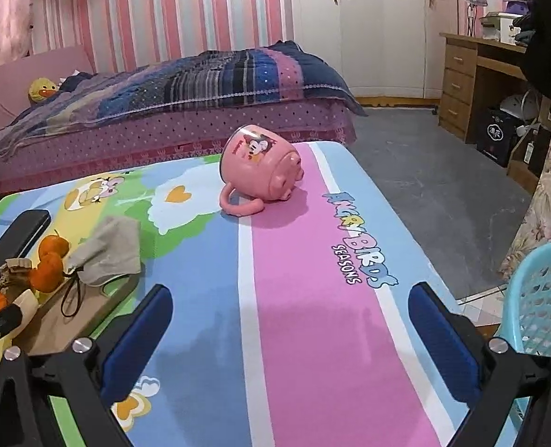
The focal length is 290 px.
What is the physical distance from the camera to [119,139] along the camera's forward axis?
100.3cm

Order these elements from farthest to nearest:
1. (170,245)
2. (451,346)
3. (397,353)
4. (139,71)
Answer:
(139,71) > (170,245) > (397,353) > (451,346)

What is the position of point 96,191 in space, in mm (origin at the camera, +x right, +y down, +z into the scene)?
(-268, -43, 372)

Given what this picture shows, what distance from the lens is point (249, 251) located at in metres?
0.27

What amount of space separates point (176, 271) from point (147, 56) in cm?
307.0

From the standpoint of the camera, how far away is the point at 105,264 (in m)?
0.23

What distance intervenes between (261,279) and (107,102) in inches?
45.35

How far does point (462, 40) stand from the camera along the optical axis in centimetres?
130.6

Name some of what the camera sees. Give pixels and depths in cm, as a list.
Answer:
- grey floor (419, 174): 131.1 cm
- wooden desk (471, 80): 136.6 cm
- bed (175, 113): 96.6 cm

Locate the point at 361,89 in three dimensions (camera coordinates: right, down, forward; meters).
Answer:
(0.735, -1.151, 2.220)

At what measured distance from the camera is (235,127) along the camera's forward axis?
1010mm

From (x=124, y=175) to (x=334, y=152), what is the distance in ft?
1.07

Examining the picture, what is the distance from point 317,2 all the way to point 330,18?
179 millimetres

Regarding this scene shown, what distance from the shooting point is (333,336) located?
189 mm

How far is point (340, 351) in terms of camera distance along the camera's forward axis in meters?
0.18

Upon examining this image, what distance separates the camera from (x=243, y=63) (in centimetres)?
103.9

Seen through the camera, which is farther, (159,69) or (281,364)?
(159,69)

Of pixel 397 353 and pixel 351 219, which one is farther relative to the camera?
pixel 351 219
